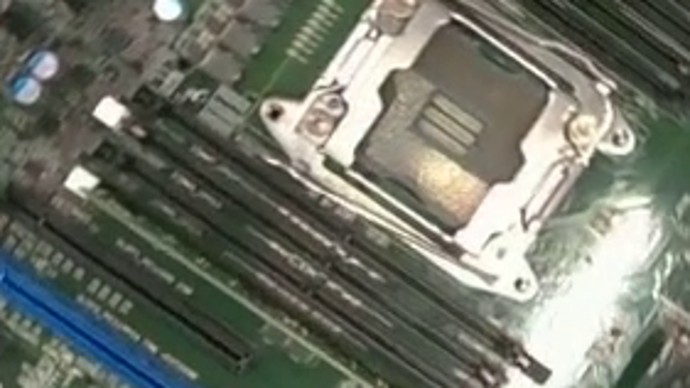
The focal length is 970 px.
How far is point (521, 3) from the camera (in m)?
0.310
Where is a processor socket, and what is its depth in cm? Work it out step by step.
Position in the image: (450, 126)
Edge pixels: (340, 52), (564, 195)
Span in the image = sqrt((564 - 340)^2 + (195 - 52)^2) = 266 px
Real span ≈ 8.4 cm
Distance = focal length * real span / span in the image = 970 * 8.4 / 266 = 30.6 cm
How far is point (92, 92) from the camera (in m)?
0.304
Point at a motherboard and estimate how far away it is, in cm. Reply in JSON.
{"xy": [320, 133], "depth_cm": 30.0}
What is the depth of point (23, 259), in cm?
30.2
